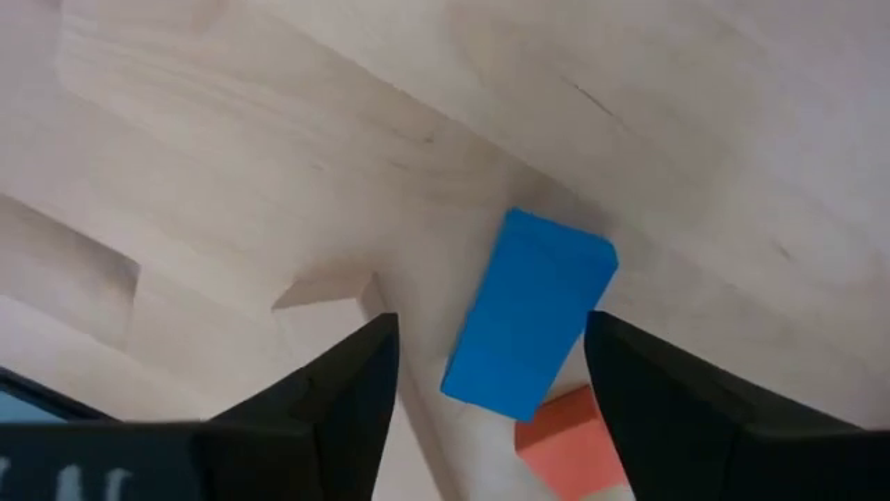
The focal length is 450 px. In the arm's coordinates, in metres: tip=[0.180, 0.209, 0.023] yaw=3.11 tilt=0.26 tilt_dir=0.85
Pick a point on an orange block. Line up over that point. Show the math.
Orange block: at (570, 439)
Spot straight below the gripper: (491, 306)
Error right in the picture ≈ 0.028 m
Error up in the picture ≈ -0.050 m
Picture right, in the arm's axes = (cos(yaw), sin(yaw)) = (cos(3.11), sin(3.11)) = (-1.000, 0.032)
Picture up, in the arm's axes = (-sin(yaw), cos(yaw)) = (-0.032, -1.000)
Move = error right · picture right + error up · picture up = 0.028 · (-1.000, 0.032) + (-0.050) · (-0.032, -1.000) = (-0.026, 0.051) m
Goal = tip + move = (0.180, 0.209) + (-0.026, 0.051) = (0.154, 0.260) m
Distance to move = √((-0.026)² + 0.051²) = 0.057 m
Lined up before the move (within 0.02 m)? 0.057 ≥ 0.02, so no
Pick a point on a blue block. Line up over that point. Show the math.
Blue block: at (530, 334)
Spot straight below the gripper: (491, 306)
Error right in the picture ≈ 0.011 m
Error up in the picture ≈ -0.008 m
Picture right, in the arm's axes = (cos(yaw), sin(yaw)) = (cos(3.11), sin(3.11)) = (-1.000, 0.032)
Picture up, in the arm's axes = (-sin(yaw), cos(yaw)) = (-0.032, -1.000)
Move = error right · picture right + error up · picture up = 0.011 · (-1.000, 0.032) + (-0.008) · (-0.032, -1.000) = (-0.011, 0.008) m
Goal = tip + move = (0.180, 0.209) + (-0.011, 0.008) = (0.169, 0.217) m
Distance to move = √((-0.011)² + 0.008²) = 0.014 m
Lined up before the move (within 0.02 m)? 0.014 < 0.02, so yes
